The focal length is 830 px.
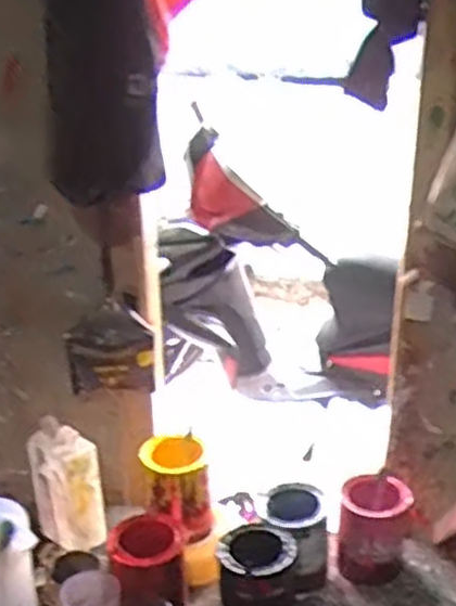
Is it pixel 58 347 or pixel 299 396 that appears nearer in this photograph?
pixel 58 347

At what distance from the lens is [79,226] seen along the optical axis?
123.2 cm

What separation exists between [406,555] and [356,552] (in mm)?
109

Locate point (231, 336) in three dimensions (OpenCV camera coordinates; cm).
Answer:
(1.3, 10.5, 253.5)

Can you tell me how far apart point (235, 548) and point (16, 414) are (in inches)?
19.65

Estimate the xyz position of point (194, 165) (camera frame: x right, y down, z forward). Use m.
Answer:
(-0.084, -0.355, 2.183)

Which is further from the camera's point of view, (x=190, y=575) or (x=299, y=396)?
(x=299, y=396)

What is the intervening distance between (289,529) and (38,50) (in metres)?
0.729

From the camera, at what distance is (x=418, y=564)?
4.225 feet

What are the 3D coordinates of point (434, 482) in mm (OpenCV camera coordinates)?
(355, 310, 1384)

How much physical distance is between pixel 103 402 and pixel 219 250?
3.194 ft

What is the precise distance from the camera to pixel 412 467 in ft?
4.532

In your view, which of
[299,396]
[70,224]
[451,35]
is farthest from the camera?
[299,396]

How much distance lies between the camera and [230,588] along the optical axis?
43.97 inches

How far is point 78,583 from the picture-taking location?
112.0cm

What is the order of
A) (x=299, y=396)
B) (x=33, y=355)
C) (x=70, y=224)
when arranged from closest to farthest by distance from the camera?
(x=70, y=224)
(x=33, y=355)
(x=299, y=396)

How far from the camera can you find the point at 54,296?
129.5cm

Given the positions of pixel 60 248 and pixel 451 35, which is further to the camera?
pixel 60 248

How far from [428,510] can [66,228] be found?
0.764m

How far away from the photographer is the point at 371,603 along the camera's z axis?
123.9 cm

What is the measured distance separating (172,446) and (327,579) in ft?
1.068

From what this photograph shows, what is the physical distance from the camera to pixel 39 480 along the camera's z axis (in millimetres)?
1243

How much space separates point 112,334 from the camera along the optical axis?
1.282 metres
